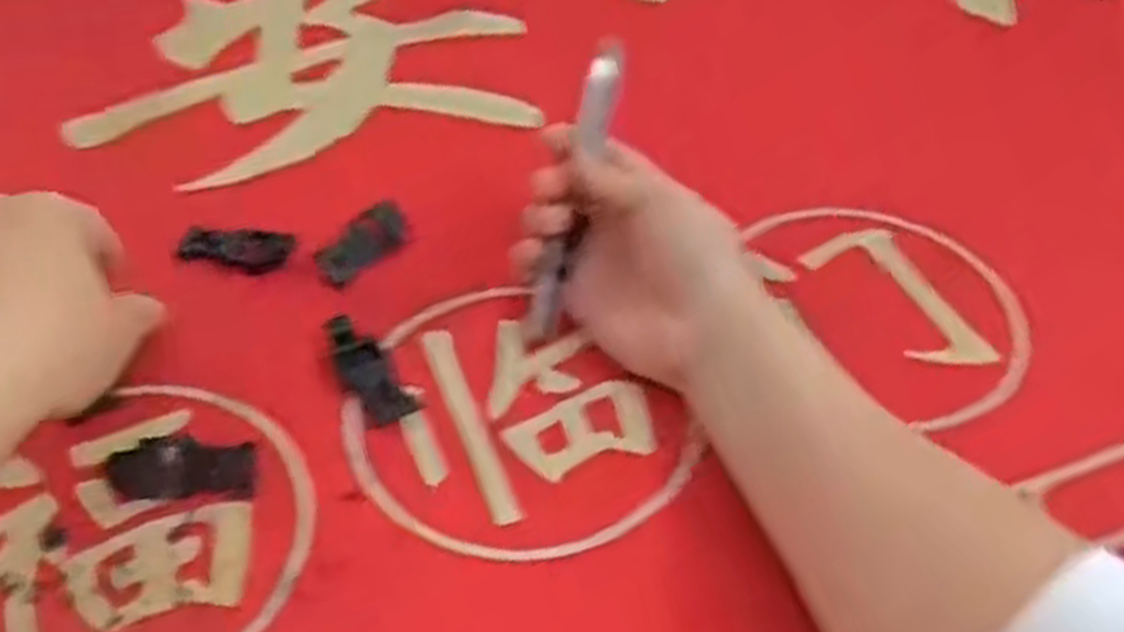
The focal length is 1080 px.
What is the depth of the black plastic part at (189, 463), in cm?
38.5
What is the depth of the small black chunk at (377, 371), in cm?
42.7
